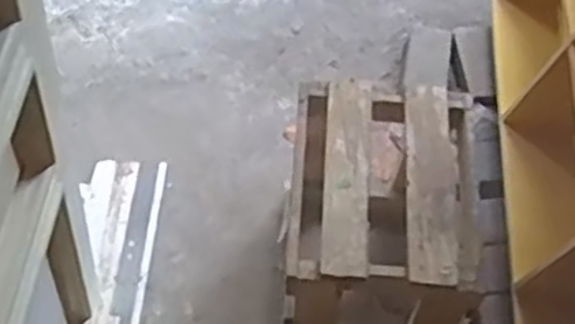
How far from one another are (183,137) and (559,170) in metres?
0.845

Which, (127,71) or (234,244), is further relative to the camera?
(127,71)

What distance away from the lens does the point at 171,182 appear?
183.8 cm

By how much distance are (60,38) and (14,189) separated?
1117 mm

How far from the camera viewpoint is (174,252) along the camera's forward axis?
1748 mm

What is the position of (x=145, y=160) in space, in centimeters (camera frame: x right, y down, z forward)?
(-32.7, -0.4, 187.4)

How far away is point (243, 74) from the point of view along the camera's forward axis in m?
1.986

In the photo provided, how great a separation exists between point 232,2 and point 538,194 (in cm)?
88.0

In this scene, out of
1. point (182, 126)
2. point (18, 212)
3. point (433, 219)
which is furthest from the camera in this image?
point (182, 126)

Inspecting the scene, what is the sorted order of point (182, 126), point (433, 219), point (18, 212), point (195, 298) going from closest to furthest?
point (18, 212), point (433, 219), point (195, 298), point (182, 126)

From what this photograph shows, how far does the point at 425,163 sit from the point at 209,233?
565mm

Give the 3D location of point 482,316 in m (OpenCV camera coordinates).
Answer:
(0.392, 0.309, 1.651)

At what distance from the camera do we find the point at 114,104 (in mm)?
1949

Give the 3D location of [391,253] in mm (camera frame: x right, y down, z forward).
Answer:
(216, 190, 1708)

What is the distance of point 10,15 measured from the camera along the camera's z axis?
760 mm

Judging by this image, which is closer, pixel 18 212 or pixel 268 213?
pixel 18 212

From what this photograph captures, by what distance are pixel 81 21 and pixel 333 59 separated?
64.0 cm

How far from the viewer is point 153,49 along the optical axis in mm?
1996

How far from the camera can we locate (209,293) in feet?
5.579

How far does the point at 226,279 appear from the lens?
171.0 centimetres

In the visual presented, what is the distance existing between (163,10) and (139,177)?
1.502ft

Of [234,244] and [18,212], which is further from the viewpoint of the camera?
[234,244]

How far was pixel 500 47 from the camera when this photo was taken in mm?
2032
